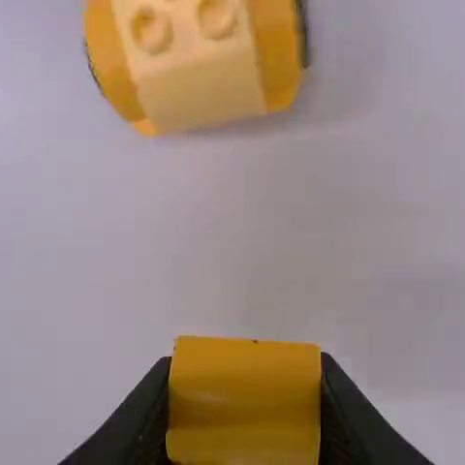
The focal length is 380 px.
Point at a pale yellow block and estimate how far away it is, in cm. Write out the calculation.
Position in the image: (190, 48)
Opposite edges: (130, 68), (253, 45)
Size in the image = √((253 - 130)² + (68 - 45)²) = 125 px
Actual size ≈ 3.0 cm
Depth = focal length · actual size / size in the image = 380 · 3.0 / 125 = 9.1 cm
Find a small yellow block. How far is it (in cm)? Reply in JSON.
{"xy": [246, 396], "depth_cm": 7.8}
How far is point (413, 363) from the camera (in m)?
0.149
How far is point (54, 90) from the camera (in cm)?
12.9
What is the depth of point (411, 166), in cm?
12.6
